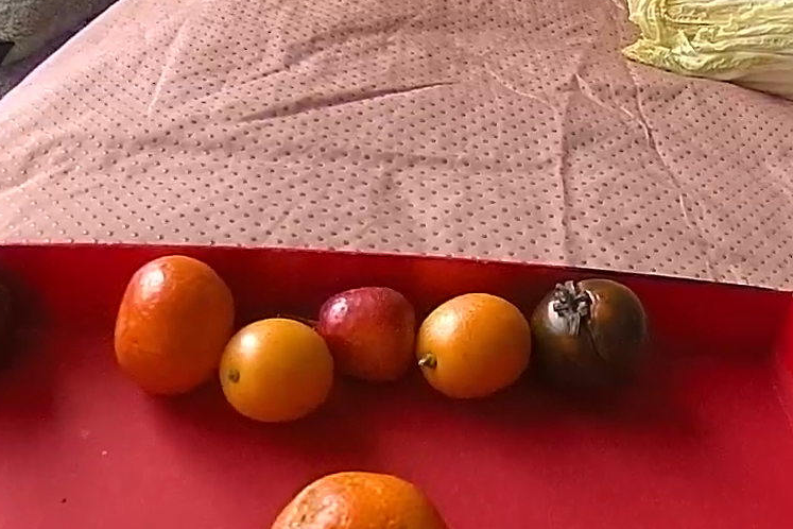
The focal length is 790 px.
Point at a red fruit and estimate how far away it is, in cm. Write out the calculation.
Location: (369, 325)
Endpoints: (315, 324), (414, 340)
Size in pixels = sqrt((414 - 315)^2 + (340 - 324)^2) = 100 px
Real size: about 3.1 cm
Depth = focal length * real size / size in pixels = 790 * 3.1 / 100 = 24.5 cm
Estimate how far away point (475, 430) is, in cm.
24.3
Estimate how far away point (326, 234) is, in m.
0.306
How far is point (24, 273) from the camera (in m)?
0.248
